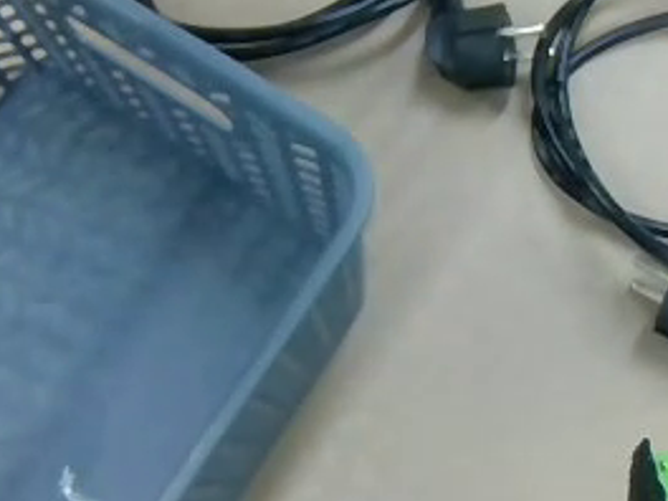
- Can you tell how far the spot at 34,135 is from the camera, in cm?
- 41.9 cm from the camera.
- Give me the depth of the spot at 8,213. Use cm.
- It's about 41.0 cm away.
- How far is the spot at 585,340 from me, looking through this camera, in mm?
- It's 369 mm away.
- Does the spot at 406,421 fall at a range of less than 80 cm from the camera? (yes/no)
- Yes.
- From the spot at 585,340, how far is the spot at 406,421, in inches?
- Around 3.2 in, point to point.
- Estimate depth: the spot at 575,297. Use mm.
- 374 mm.
